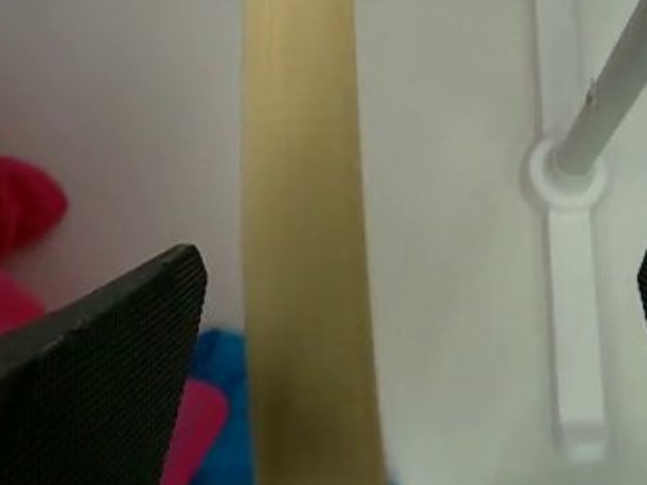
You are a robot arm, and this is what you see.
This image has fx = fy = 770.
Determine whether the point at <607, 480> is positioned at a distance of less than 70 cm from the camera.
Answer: yes
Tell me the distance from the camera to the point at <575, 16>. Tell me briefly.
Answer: 54.8 cm from the camera.
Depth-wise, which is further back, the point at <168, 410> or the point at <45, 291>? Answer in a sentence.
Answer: The point at <45, 291> is farther.
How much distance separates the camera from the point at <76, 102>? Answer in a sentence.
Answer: The point at <76, 102> sits about 56.1 cm away.
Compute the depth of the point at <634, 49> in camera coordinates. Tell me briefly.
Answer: Roughly 33.3 cm.
